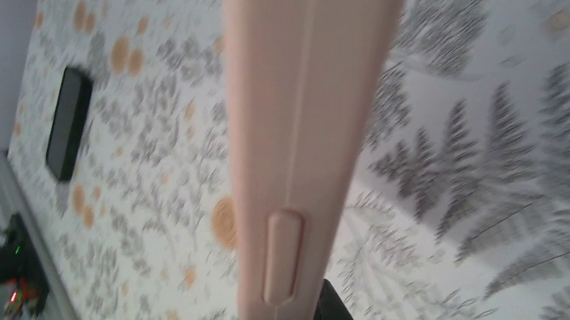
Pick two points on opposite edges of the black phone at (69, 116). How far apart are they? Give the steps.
Actual size ≈ 15.1 cm
Opposite edges: (55, 178), (80, 70)
Apparent size = √((80 − 55)² + (178 − 70)²) = 111 px
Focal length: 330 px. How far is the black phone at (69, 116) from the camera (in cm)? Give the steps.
Distance = focal length × actual size / apparent size = 330 × 15.1 / 111 = 44.9 cm
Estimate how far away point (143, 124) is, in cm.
32.9
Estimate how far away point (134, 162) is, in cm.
33.8
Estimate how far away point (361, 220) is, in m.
0.182
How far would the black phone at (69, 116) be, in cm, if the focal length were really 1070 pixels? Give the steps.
Distance = focal length × actual size / apparent size = 1070 × 15.1 / 111 = 145.6 cm
